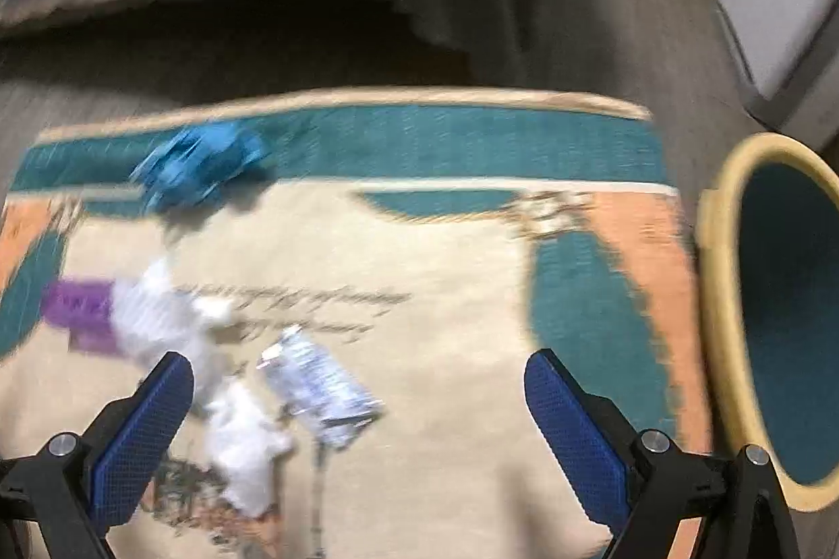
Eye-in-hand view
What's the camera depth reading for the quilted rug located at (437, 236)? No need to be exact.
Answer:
21 centimetres
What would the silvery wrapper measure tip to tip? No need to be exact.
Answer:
6 centimetres
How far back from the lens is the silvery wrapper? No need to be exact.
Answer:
18 centimetres
